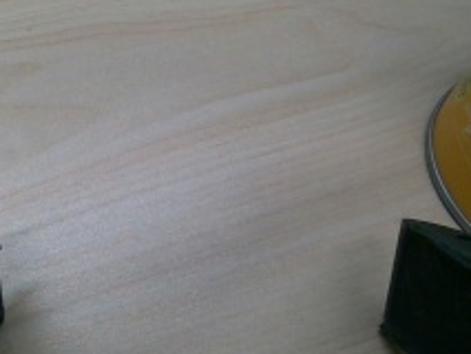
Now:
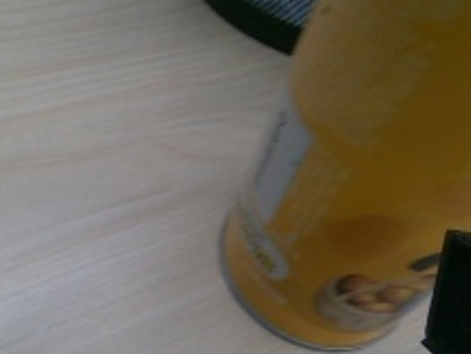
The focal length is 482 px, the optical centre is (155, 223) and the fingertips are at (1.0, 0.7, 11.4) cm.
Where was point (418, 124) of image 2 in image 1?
out of view
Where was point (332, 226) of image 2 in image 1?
out of view
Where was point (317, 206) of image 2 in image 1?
out of view
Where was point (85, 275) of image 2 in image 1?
[238, 173]
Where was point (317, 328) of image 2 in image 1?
out of view
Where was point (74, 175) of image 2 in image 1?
[219, 45]
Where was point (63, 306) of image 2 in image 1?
[208, 211]
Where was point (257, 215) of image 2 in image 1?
out of view
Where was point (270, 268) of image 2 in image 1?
out of view
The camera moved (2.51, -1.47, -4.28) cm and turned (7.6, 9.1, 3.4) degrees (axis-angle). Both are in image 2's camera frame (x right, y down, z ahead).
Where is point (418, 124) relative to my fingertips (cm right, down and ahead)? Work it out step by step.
Same point in image 1: out of view, so can't triangulate
Depth by eye ≈ 9.4 cm
Right of the camera = (x - centre x) × depth / focal length = (418 - 155) × 9.4 / 482 = 5.1 cm
Down from the camera = (y - centre y) × depth / focal length = (124 - 223) × 9.4 / 482 = -1.9 cm
Offset = (right, down, depth) - fingertips = (5.1, -1.9, 9.4) - (1.0, 0.7, 11.4) = (4.1, -2.6, -2.0) cm
Between the fingers? no
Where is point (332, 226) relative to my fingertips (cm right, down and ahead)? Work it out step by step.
Same point in image 1: out of view, so can't triangulate
Depth by eye ≈ 11.9 cm
Right of the camera = (x - centre x) × depth / focal length = (332 - 155) × 11.9 / 482 = 4.4 cm
Down from the camera = (y - centre y) × depth / focal length = (226 - 223) × 11.9 / 482 = 0.1 cm
Offset = (right, down, depth) - fingertips = (4.4, 0.1, 11.9) - (1.0, 0.7, 11.4) = (3.4, -0.6, 0.5) cm
Between the fingers? maybe
